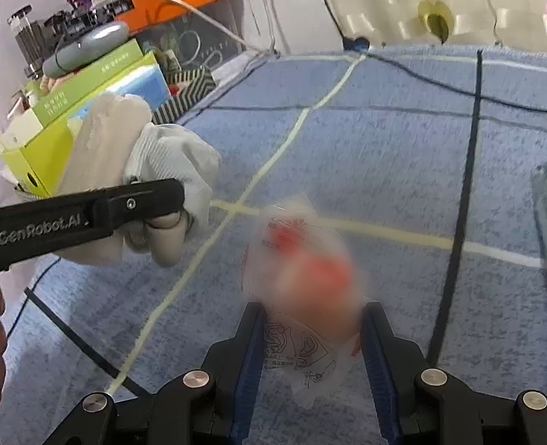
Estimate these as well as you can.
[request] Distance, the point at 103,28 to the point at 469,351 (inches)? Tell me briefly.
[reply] I get 20.7 inches.
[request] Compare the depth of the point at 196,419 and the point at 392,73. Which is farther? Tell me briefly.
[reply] I'd go with the point at 392,73.
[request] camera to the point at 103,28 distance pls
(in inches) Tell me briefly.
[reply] About 14.9 inches.
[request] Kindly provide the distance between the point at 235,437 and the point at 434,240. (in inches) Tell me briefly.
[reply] Approximately 6.2 inches.
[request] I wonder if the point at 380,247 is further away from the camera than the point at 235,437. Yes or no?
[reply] yes
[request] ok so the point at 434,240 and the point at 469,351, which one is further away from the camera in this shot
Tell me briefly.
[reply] That's the point at 434,240.
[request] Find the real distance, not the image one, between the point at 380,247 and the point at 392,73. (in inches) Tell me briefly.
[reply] That's roughly 10.0 inches.
